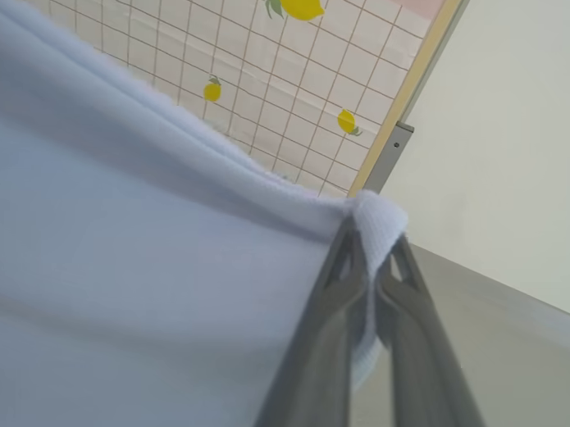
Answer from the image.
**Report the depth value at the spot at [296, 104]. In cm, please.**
68.4 cm from the camera.

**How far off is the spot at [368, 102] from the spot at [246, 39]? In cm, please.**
approx 21.7 cm

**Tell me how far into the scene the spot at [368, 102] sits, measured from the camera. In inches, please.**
It's 25.1 in away.

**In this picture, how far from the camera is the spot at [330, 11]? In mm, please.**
Depth: 573 mm.

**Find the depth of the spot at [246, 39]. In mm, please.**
It's roughly 646 mm from the lens.

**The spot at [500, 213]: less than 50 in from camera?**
yes

